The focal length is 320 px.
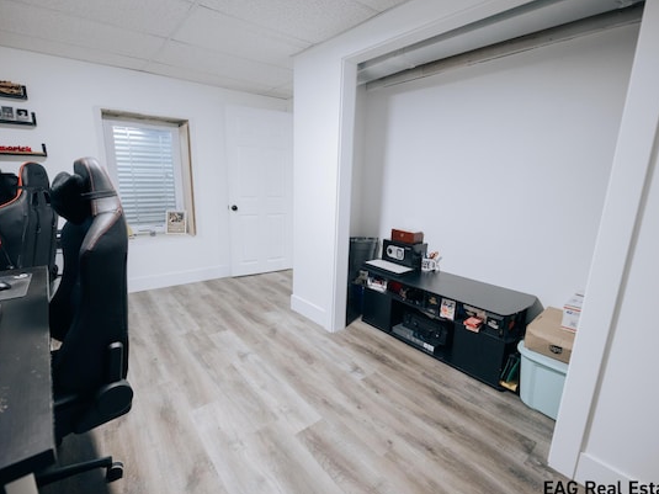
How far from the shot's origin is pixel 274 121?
4223 millimetres

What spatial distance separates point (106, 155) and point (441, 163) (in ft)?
11.4

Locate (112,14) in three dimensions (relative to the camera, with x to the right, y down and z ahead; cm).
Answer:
(-150, -161, 222)

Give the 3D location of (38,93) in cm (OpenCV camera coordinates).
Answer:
(-269, -142, 296)

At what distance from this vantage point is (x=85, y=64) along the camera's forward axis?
3131 millimetres

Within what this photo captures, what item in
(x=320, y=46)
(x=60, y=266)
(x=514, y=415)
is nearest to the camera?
(x=514, y=415)

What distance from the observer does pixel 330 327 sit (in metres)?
2.85

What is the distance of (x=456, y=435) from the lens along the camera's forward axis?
1.73 metres

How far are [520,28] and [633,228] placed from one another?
4.94ft

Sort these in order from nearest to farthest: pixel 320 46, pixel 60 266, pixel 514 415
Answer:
pixel 514 415
pixel 320 46
pixel 60 266

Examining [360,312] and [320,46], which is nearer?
[320,46]

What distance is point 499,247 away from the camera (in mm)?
2538

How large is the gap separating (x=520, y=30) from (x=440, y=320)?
6.71ft

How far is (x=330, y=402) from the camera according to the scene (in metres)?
1.96

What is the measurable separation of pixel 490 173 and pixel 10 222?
353 cm

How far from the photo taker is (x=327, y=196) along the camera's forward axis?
9.04 ft

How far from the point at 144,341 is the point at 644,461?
3.07 meters

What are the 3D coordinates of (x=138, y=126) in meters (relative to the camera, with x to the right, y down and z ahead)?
(-2.21, -1.39, 3.71)

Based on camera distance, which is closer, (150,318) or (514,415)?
(514,415)

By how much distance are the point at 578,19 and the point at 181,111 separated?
145 inches

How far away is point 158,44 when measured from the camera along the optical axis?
8.96 ft

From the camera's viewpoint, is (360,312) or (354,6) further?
(360,312)

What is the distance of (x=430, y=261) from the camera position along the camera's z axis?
114 inches
